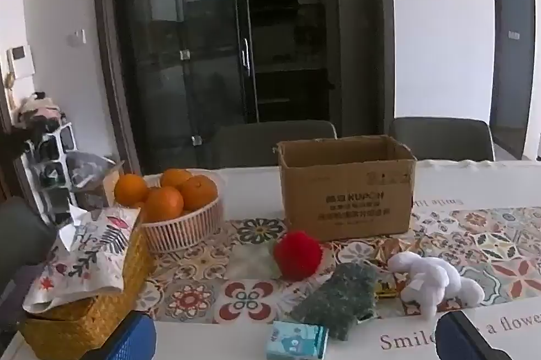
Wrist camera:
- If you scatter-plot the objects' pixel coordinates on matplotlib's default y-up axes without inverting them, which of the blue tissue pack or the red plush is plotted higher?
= the blue tissue pack
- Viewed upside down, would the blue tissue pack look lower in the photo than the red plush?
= no
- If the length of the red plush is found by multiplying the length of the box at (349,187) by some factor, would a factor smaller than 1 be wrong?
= no
